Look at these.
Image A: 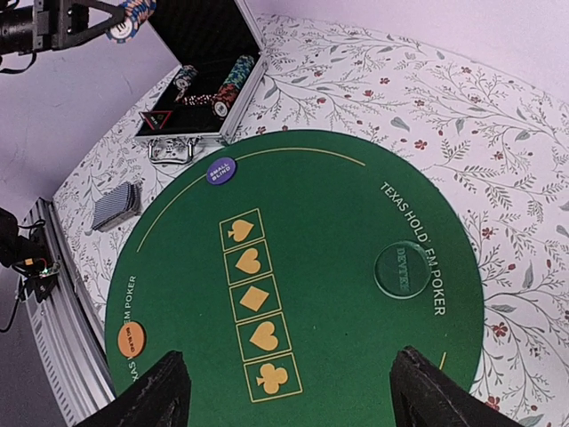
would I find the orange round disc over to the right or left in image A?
left
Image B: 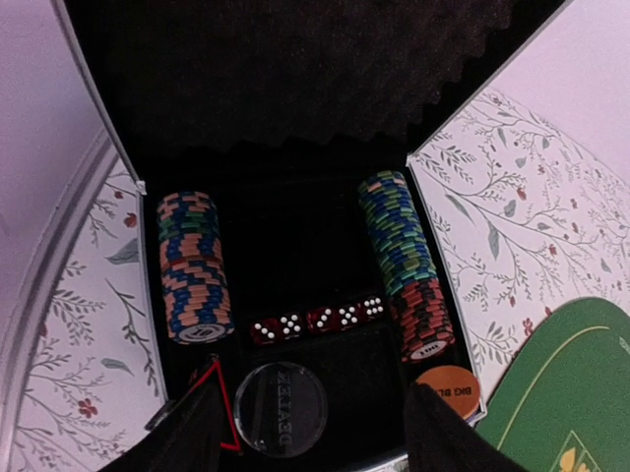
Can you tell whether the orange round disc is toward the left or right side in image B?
right
